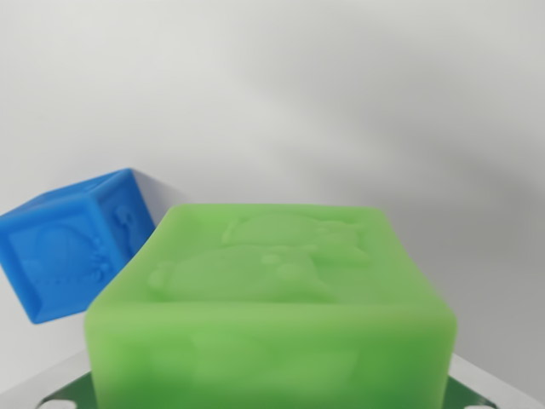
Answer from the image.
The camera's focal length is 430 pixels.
Question: From this vantage point, how far off is pixel (123, 96), in centimetres?
Answer: 23.0 cm

Question: More than 27 cm between the camera and pixel (74, 294)? Yes or no?
Answer: no

Question: I want to know how far pixel (516, 112) is from pixel (74, 294). Report lengths in centimetres.
Answer: 24.3 cm

Question: Pixel (530, 293) is it farther from camera than pixel (45, 78)? Yes or no?
Answer: yes

Question: How far does the camera sit from pixel (167, 52), in centimetres?
Answer: 22.3 cm

Question: what depth is pixel (516, 112) at
Report lengths in centimetres.
Answer: 23.1 cm

